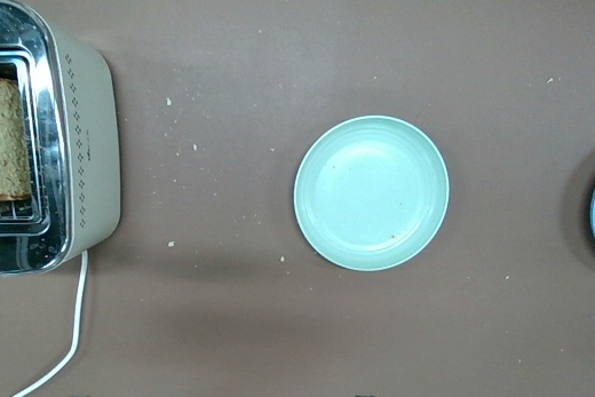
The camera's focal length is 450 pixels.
Can you tell whether the blue plate at column 372, row 188 is broader than 80 mm? Return a boolean. -> true
I'd like the distance from the camera to the blue plate at column 372, row 188. In millimeters, please. -> 577 mm
